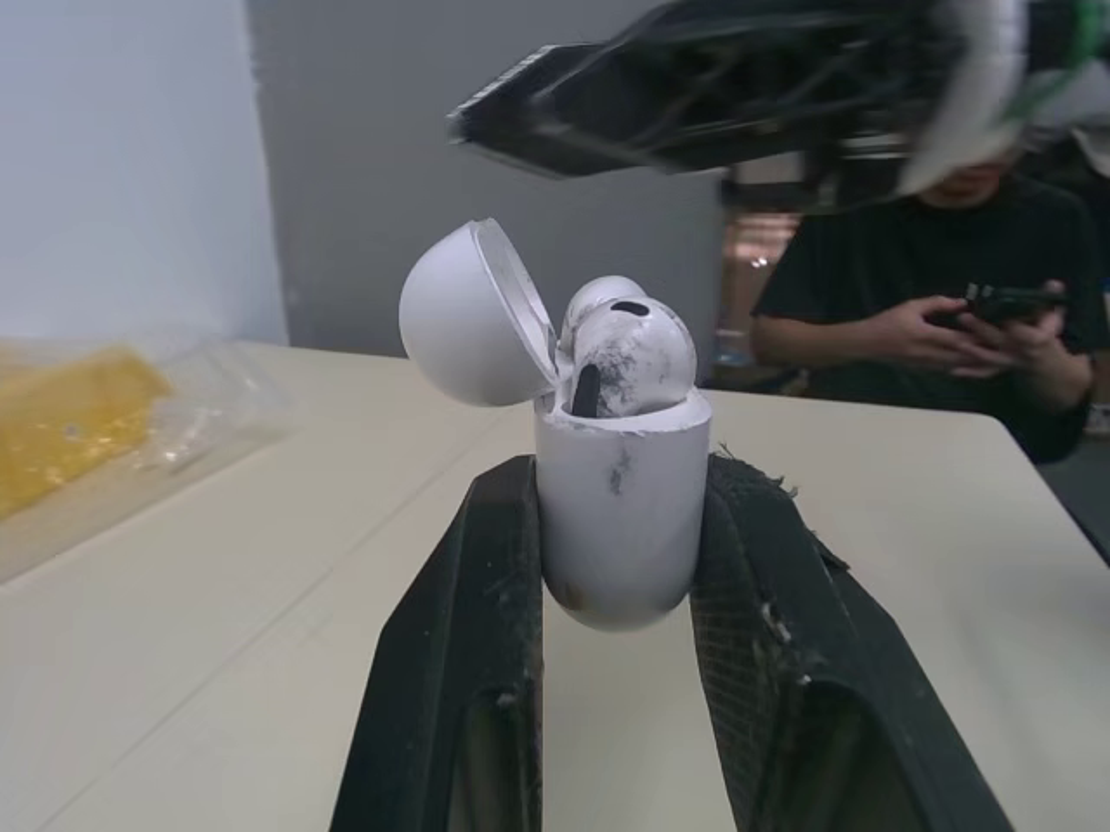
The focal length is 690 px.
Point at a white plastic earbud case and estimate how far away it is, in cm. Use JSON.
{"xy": [618, 481], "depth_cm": 7.4}
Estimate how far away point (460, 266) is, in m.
0.08
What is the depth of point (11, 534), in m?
0.42
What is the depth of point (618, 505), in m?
0.07
